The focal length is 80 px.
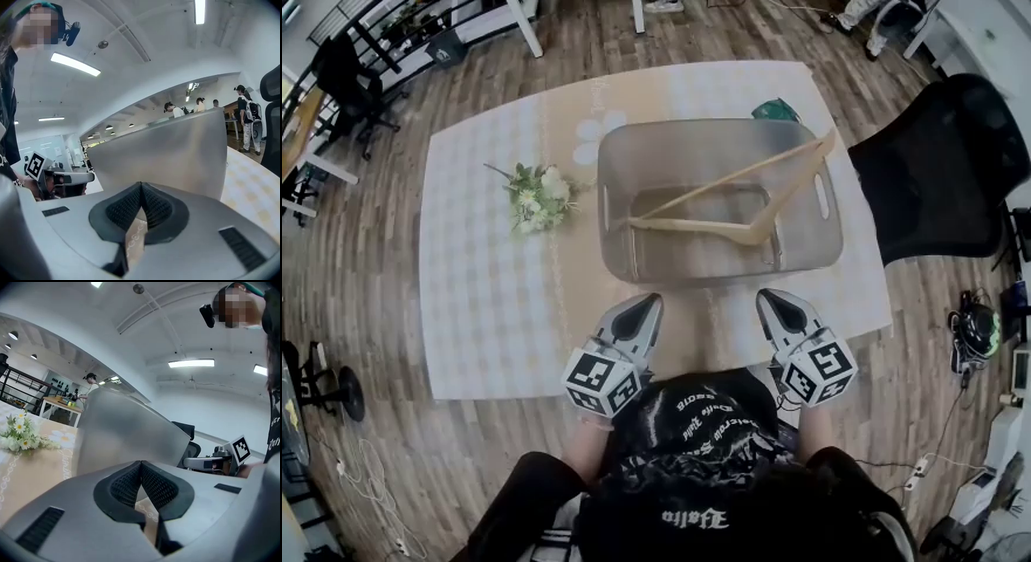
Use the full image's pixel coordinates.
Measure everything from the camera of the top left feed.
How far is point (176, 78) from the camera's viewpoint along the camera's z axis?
216.3cm

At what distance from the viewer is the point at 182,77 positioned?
6.794 ft

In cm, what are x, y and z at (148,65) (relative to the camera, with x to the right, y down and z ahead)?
(32.1, -269.1, 240.2)

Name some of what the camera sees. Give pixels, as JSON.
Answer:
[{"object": "wall", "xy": [166, 153]}]

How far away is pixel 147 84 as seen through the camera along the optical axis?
2604 millimetres

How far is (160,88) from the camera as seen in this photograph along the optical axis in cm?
245.3

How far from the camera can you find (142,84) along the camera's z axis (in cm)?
266.1

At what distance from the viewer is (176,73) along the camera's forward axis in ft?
6.94

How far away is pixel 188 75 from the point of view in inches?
77.94

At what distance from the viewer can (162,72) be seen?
2.30 m

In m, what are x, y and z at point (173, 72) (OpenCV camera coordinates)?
(1.077, -2.216, 2.158)
